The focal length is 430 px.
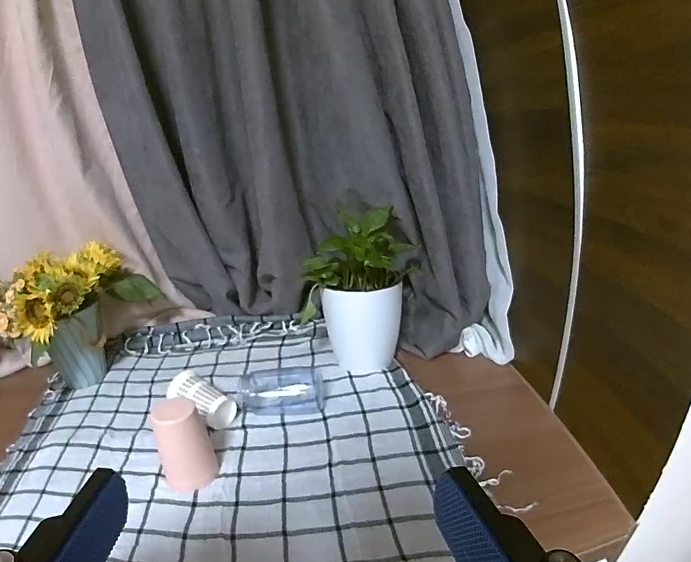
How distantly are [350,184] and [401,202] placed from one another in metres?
0.097

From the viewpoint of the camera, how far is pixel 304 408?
2.083 ft

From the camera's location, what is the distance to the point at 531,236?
0.649 metres

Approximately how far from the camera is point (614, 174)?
0.433 m

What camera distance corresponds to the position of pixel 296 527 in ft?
1.356

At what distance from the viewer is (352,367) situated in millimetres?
736

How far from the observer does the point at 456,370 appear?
0.740 meters

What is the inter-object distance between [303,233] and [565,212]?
477 mm

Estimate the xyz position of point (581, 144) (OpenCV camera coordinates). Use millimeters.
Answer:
(311, -188, 483)

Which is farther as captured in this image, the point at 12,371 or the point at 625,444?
the point at 12,371

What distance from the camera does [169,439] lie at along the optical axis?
448mm

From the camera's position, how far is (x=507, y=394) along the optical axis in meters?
0.655

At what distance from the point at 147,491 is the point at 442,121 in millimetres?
707

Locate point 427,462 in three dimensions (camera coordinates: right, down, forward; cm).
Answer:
(11.1, 22.6, 50.8)

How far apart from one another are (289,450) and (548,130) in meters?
0.589

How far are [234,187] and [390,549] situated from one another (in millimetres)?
673

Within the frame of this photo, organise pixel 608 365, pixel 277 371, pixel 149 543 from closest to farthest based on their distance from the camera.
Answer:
1. pixel 149 543
2. pixel 608 365
3. pixel 277 371

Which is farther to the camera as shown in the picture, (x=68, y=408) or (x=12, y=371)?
(x=12, y=371)

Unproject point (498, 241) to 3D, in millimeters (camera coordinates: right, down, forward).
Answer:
(275, -78, 735)

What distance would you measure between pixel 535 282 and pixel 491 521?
25.07 inches

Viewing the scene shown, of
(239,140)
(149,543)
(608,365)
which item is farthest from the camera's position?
(239,140)

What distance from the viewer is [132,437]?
56.8 centimetres

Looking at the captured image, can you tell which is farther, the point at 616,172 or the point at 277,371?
the point at 277,371
